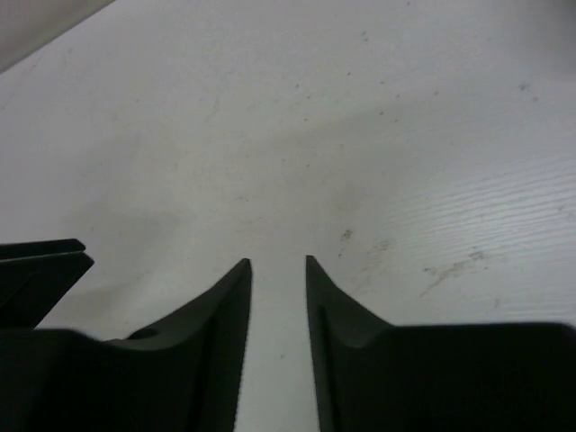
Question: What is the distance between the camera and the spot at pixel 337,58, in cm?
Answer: From the lens, the spot at pixel 337,58 is about 33.6 centimeters away.

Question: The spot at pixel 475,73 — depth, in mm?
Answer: Along the camera's viewing axis, the spot at pixel 475,73 is 277 millimeters out.

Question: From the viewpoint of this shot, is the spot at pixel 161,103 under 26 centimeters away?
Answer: no

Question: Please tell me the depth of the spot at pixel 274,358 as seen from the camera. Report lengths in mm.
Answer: The spot at pixel 274,358 has a depth from the camera of 302 millimeters.

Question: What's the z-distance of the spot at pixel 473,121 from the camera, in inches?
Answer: The spot at pixel 473,121 has a depth from the camera of 10.6 inches.

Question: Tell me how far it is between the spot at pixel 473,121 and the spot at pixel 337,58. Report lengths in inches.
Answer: The estimated distance from the spot at pixel 337,58 to the spot at pixel 473,121 is 5.6 inches.

